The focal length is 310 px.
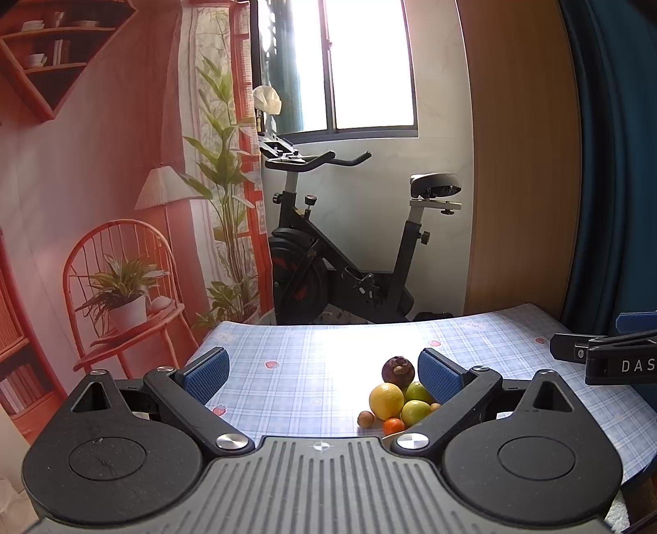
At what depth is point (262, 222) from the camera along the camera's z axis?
4.352ft

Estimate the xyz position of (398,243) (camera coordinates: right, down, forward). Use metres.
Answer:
(0.389, -0.180, 1.551)

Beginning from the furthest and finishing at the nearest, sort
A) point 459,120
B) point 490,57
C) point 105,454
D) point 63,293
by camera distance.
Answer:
point 459,120 → point 63,293 → point 490,57 → point 105,454

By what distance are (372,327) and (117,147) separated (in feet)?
2.888

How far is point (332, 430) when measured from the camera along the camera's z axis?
44.5cm

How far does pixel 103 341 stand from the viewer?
2.409 feet

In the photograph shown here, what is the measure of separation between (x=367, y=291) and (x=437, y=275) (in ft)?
1.914

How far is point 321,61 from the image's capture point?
57.28 inches

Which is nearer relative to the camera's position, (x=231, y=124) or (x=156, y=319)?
(x=156, y=319)

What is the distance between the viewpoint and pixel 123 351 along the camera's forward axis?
79.9 centimetres

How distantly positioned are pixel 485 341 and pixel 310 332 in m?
0.416

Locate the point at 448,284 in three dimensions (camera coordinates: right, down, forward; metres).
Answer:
(0.655, 0.031, 1.513)

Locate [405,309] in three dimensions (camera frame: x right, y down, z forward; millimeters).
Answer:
(369, 141, 1340)

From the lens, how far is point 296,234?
4.607ft

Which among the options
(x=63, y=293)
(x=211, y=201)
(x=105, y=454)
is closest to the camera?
(x=105, y=454)

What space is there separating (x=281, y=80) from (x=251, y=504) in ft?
6.696

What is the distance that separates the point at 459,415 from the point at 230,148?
1.233 metres

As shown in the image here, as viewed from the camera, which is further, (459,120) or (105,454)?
(459,120)

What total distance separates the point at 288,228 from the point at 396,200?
546mm

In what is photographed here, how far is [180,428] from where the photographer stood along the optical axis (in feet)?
0.220

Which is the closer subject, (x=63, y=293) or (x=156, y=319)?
(x=63, y=293)

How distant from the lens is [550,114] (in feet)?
1.780

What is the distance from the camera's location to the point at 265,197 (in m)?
1.626
